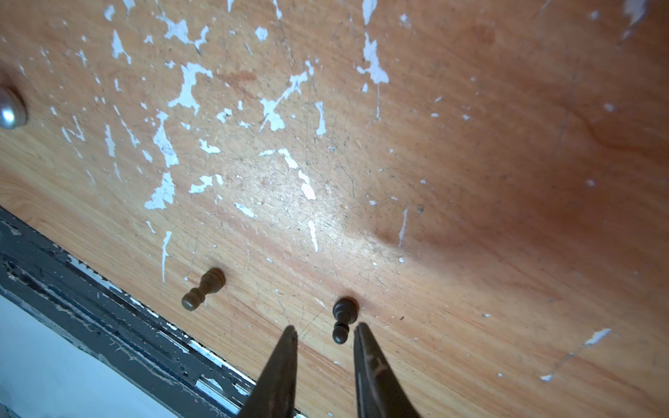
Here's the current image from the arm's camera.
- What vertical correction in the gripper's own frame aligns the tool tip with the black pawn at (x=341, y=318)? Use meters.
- The gripper should go 0.031m down.
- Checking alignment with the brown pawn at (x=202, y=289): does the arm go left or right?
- The answer is left.
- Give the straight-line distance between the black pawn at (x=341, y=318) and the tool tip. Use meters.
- Something like 0.047m.
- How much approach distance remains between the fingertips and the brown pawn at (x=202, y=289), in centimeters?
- 5.6cm.
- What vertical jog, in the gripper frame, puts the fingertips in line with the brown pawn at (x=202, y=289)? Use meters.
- Shift 0.033m down.
